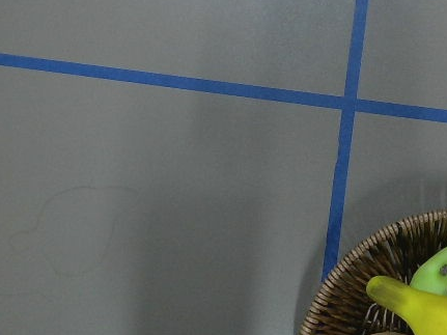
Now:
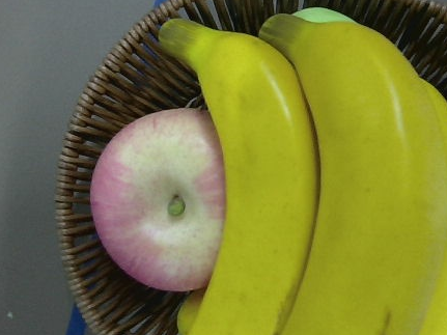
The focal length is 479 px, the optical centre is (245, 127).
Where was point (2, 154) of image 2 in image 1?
out of view
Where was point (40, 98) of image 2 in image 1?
[272, 311]
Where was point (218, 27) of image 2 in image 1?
[410, 257]
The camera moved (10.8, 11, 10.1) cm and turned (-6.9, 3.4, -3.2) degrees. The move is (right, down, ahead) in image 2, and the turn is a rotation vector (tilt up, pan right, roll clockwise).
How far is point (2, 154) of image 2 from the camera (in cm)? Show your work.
In image 1: out of view, so can't triangulate
Estimated depth ≈ 26.9 cm
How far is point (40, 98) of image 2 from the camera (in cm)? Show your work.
In image 1: (272, 311)
Lens distortion: small
Corrected for the turn = (272, 311) rotated by (6.9, -3.4, 3.2) degrees = (235, 248)
Shift in x = 235 - 40 = 195 px
Pixels from centre = 235 - 245 = -10 px
Depth = (focal length × move right - pixels from centre × move ahead) / shift = (479 × 10.8 - (-10) × 10.1) / 195 = (5173.2 - (-101)) / 195 = 5274.2 / 195 = 27.0 cm
